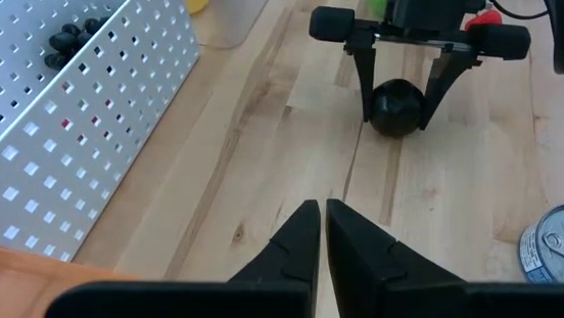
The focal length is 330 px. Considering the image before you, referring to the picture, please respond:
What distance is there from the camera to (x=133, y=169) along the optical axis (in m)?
0.337

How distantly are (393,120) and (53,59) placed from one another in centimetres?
36.2

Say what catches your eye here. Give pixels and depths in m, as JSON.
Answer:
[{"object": "white perforated basket", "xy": [75, 120], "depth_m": 0.257}]

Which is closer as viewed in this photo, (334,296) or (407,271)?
(407,271)

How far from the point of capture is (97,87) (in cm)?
27.4

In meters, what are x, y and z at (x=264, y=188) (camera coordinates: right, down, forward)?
(-0.017, 0.028, 0.318)

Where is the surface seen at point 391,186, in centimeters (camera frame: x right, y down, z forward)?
(10.4, 2.6, 31.1)

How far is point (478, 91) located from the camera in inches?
14.50

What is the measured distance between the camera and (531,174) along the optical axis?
1.017 ft

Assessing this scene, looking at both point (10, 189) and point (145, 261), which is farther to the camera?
point (145, 261)

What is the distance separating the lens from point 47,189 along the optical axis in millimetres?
247

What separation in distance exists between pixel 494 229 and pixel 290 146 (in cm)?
20.1

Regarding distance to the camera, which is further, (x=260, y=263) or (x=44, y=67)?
(x=44, y=67)

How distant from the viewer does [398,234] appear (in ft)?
0.941

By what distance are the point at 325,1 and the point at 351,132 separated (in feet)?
0.775

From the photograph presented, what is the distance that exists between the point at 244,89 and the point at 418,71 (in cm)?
20.9

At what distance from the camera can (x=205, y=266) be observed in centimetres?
28.2

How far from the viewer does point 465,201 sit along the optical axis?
0.299 meters
